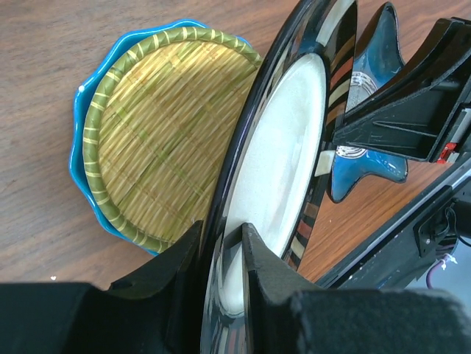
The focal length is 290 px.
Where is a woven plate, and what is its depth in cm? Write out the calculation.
Position in the image: (164, 112)
Endpoints: (122, 232), (195, 27)
Size in pixels = sqrt((195 - 122)**2 + (232 - 27)**2) = 218 px
Physical size ~ 15.3 cm
Distance = focal length * physical size / size in pixels = 290 * 15.3 / 218 = 20.4 cm
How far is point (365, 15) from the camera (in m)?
0.345
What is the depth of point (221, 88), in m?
0.232
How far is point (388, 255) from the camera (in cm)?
46.3
